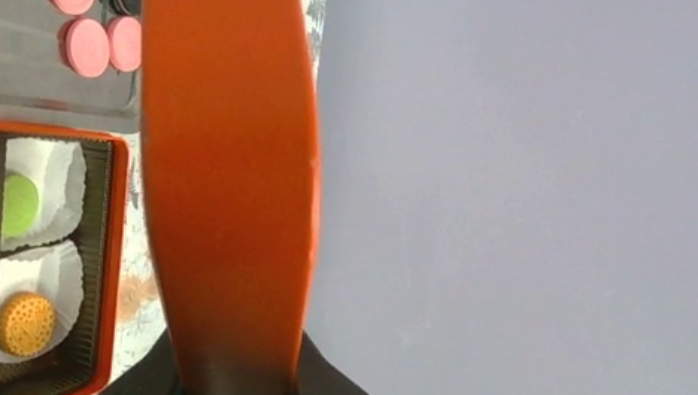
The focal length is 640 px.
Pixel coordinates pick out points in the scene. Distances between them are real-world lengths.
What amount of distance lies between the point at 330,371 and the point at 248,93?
0.053m

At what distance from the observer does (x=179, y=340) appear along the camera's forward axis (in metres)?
0.079

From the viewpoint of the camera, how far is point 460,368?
92.2cm

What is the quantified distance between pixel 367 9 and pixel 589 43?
0.980ft

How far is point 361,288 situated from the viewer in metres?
0.969

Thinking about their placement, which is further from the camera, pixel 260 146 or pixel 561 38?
pixel 561 38

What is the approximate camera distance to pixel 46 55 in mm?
451

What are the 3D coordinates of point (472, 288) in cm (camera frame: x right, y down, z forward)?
(16.5, 12.6, 91.4)

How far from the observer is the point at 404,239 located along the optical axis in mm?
945

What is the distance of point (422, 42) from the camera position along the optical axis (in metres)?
0.930

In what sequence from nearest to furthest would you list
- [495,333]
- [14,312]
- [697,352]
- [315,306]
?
[14,312] < [697,352] < [495,333] < [315,306]

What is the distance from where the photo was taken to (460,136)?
0.916 m

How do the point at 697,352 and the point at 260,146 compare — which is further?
the point at 697,352

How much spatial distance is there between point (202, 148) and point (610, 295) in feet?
2.860

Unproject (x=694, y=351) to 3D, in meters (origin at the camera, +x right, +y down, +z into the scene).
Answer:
(0.408, 0.186, 0.827)

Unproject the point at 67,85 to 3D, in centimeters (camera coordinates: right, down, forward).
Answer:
(-21.7, -8.7, 47.3)

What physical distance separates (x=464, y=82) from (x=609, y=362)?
408mm

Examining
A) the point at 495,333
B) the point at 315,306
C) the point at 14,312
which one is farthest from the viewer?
the point at 315,306

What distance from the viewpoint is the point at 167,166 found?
64 millimetres

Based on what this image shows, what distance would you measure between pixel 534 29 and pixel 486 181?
20.3 cm

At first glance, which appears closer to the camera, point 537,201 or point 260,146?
point 260,146

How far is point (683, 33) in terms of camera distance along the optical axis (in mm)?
826

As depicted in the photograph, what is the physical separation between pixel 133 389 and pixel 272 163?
4.4 centimetres
